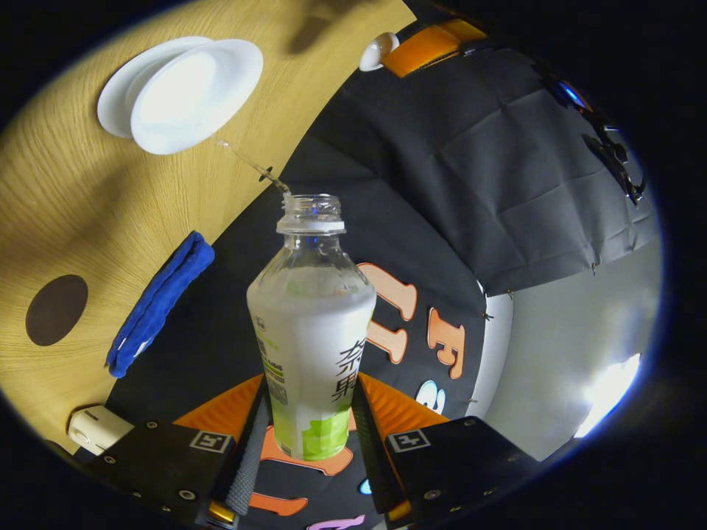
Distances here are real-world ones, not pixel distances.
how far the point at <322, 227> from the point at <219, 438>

around 0.104 metres

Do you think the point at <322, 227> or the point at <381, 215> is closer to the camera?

the point at <322, 227>

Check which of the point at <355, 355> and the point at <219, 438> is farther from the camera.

the point at <355, 355>

